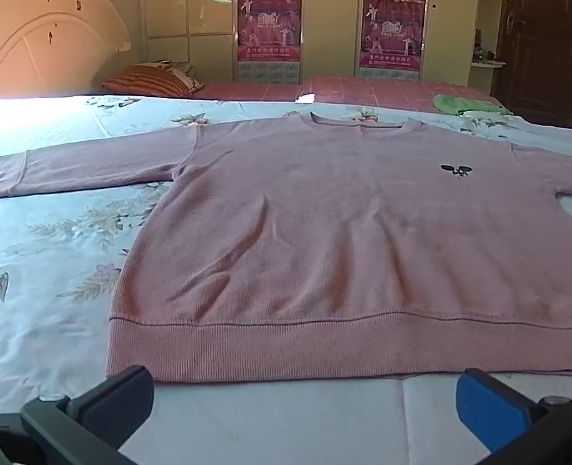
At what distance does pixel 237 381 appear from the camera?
0.308 metres

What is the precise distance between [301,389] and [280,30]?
2.782 m

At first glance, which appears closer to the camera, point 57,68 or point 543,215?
point 543,215

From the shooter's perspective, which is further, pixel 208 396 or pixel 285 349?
pixel 285 349

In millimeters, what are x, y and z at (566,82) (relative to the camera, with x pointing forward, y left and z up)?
(3190, -2265, 1268)

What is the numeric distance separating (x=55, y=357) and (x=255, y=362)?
0.512 ft

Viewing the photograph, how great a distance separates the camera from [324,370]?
316mm

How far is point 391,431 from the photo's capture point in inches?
10.67

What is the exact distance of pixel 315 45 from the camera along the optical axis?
2.767 metres

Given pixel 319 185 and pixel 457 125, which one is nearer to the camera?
pixel 319 185

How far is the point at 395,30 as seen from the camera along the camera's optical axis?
2700 mm

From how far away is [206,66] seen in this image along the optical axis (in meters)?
2.838

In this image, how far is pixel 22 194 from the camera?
0.561 m

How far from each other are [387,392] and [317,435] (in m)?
0.060

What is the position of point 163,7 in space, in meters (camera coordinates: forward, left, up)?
(2.637, 0.780, 1.425)

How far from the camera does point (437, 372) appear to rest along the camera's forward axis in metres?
0.313

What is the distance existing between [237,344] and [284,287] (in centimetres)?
7.7

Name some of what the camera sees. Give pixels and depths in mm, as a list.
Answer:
- ribbed hem (370, 353): 329 mm
- sweater (370, 250): 442 mm
- small dark emblem (457, 172): 620 mm
- cream headboard (24, 43): 1393 mm
- dark wooden door (551, 4): 2883 mm
